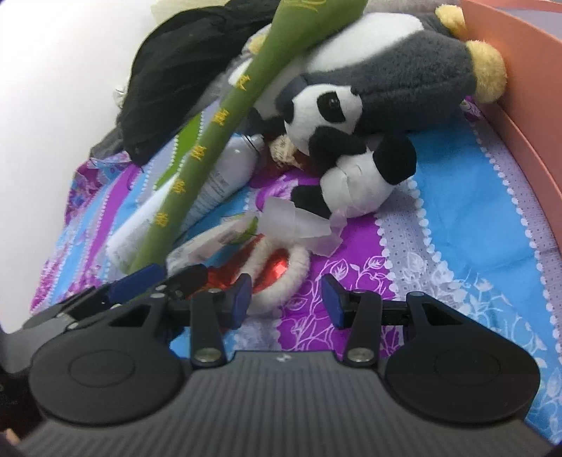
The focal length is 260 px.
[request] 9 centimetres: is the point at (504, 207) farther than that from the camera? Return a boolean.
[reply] true
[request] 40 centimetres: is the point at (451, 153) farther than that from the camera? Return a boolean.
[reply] false
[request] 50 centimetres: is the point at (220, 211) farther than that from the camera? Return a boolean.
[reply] false
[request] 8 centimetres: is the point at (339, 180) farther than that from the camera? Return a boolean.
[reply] true
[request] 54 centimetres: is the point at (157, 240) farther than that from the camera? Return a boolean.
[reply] false
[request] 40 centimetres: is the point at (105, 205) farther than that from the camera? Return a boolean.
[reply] true
